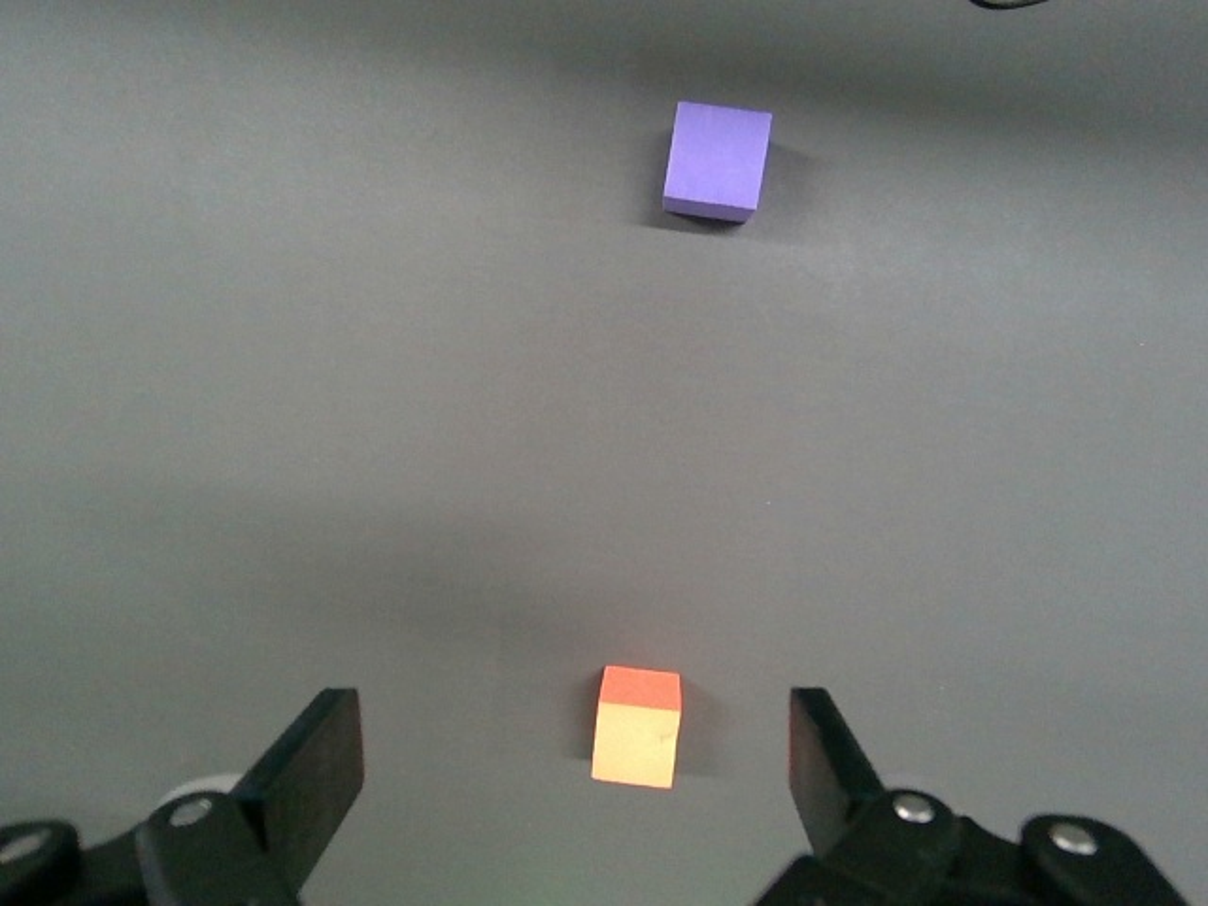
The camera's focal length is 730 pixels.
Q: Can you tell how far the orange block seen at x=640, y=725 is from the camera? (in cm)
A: 53.3 cm from the camera.
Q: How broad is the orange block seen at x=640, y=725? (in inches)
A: Best guess: 2.4 in.
